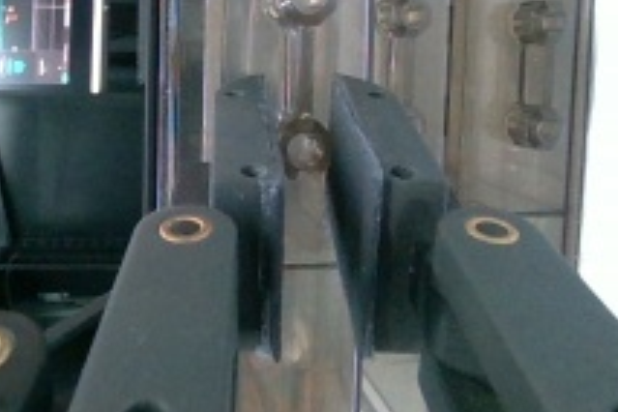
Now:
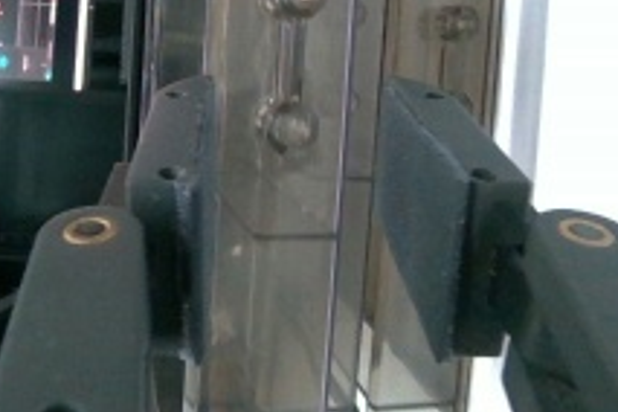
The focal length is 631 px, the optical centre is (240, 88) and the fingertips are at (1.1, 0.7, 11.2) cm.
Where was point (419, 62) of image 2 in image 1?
[494, 69]
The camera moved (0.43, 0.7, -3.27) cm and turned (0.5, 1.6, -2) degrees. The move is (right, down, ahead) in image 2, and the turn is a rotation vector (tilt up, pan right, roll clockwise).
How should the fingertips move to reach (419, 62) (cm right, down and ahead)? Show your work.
Same point in image 1: (494, 69)
Lens distortion: small
Without the rotation = (494, 69) rotated by (-0.5, -1.6, 2) degrees = (474, 83)
Parallax in x = 474 - 419 = 55 px
Pixels from centre = 474 - 240 = 234 px
Depth = (focal length * move right - pixels from centre * move ahead) / parallax = (631 * 0.43 - 234 * (-3.27)) / 55 = (271.33 - (-765.18)) / 55 = 1036.51 / 55 = 18.8 cm
Right of the camera = (x - centre x) * depth / focal length = (419 - 240) * 18.8 / 631 = 5.3 cm
Down from the camera = (y - centre y) * depth / focal length = (62 - 88) * 18.8 / 631 = -0.8 cm
Offset = (right, down, depth) - fingertips = (5.3, -0.8, 18.8) - (1.1, 0.7, 11.2) = (4.2, -1.5, 7.6) cm
Between the fingers? no
